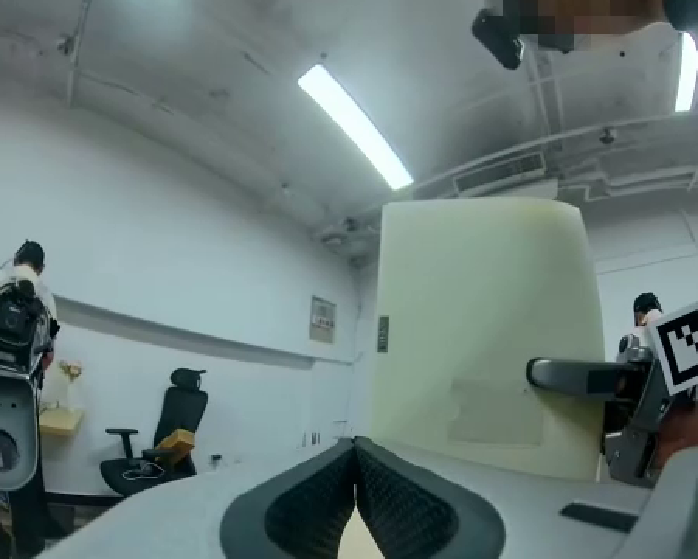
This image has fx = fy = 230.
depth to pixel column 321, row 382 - 258.8 cm.
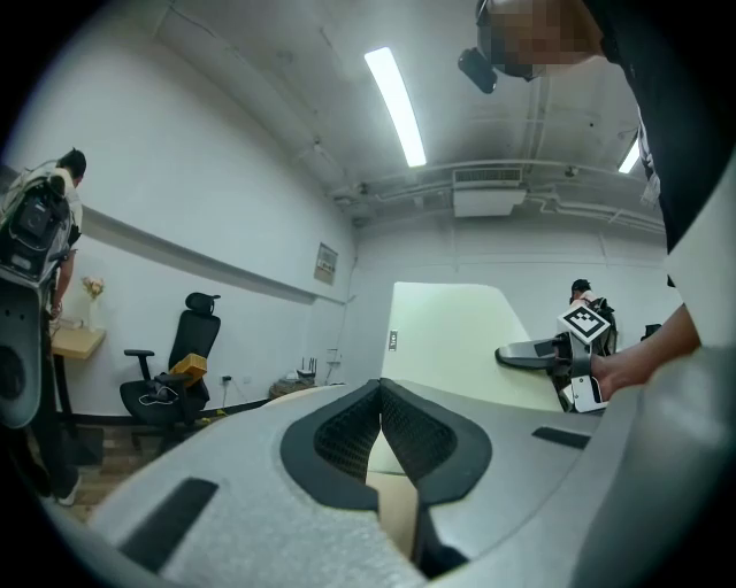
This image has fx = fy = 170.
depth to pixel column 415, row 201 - 256.3 cm.
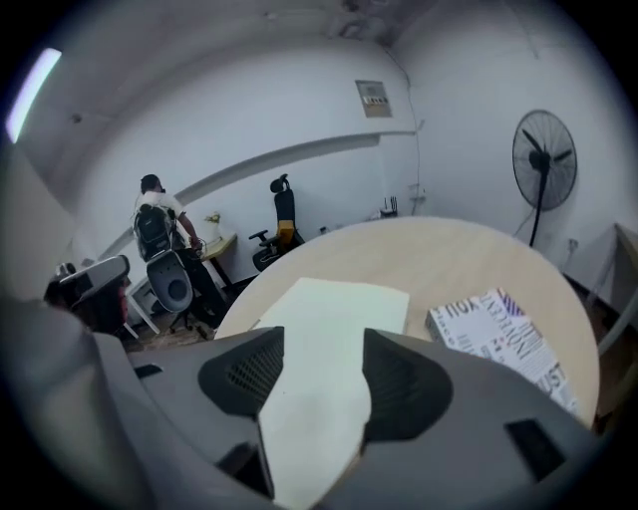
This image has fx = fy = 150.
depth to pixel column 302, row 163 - 159.7 cm.
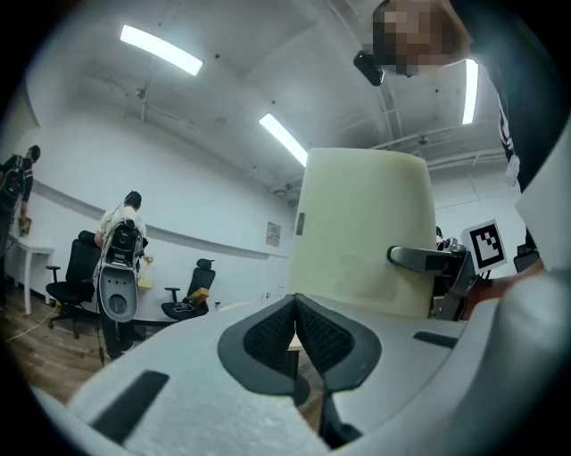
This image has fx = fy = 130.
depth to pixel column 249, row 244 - 264.3 cm.
